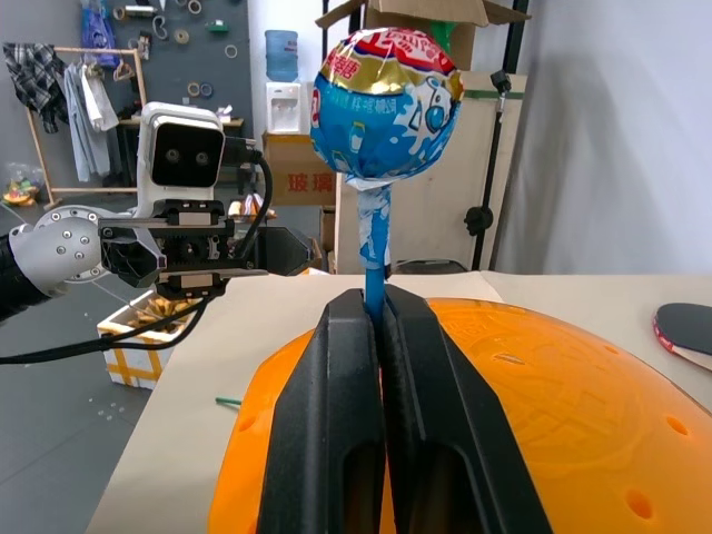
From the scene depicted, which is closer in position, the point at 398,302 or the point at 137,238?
the point at 398,302

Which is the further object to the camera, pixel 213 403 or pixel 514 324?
pixel 213 403

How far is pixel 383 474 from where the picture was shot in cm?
6.2

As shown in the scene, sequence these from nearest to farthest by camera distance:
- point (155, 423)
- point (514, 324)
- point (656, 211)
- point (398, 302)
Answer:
1. point (398, 302)
2. point (514, 324)
3. point (155, 423)
4. point (656, 211)

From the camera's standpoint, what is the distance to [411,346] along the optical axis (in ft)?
0.24

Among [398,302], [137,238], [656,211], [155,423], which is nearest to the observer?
[398,302]

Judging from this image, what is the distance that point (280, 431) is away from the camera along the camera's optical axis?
62mm

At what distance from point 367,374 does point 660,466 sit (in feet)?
0.26

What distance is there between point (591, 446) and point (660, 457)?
0.051 ft

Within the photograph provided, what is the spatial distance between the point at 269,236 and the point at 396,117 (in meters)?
0.22

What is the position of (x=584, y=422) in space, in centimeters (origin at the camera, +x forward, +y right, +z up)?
(10.8, 5.8, -3.9)

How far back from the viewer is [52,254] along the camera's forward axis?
11.65 inches

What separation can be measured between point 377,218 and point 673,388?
0.10 metres

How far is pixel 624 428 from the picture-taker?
0.11 metres

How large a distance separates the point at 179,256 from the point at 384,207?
206 mm

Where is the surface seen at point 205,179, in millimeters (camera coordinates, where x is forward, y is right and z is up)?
(280, -93, 54)

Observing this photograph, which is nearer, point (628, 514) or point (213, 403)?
point (628, 514)

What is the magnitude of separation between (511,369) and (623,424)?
0.096 feet

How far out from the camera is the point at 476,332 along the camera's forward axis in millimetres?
144

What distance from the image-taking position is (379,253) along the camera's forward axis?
0.312 feet

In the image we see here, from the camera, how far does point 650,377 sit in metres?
0.13

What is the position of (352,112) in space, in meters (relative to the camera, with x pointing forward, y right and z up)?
(0.100, 0.000, 0.035)

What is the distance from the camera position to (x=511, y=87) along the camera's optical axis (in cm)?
115.1
